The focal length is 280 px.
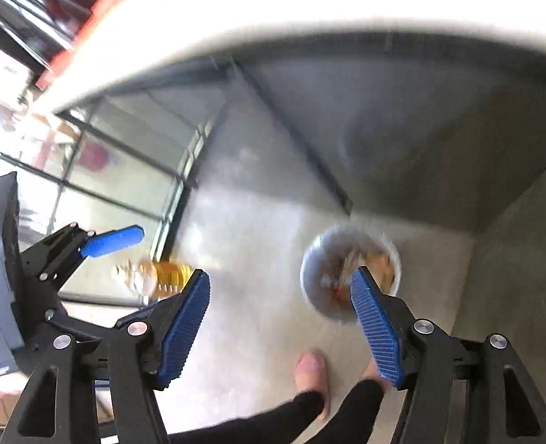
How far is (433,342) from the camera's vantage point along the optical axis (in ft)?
0.203

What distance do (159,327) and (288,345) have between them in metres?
0.736

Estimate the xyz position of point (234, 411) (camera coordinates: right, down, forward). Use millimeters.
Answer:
(-136, 658, 783)

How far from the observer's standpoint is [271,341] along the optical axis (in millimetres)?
760

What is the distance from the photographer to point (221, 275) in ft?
2.853

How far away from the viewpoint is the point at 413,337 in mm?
67

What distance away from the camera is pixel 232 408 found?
2.585 ft

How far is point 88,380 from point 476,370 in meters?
0.111

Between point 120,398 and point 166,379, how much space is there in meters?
0.017

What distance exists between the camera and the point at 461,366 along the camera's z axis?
0.056 meters

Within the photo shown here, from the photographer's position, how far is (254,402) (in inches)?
29.60

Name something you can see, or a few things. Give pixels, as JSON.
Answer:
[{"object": "shiny gold wrapper", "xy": [168, 273]}]

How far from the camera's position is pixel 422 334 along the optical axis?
65 millimetres

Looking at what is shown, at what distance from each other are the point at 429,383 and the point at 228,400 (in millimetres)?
964

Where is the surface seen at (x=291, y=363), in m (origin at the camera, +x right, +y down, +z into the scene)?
(0.050, 0.409, 0.722)
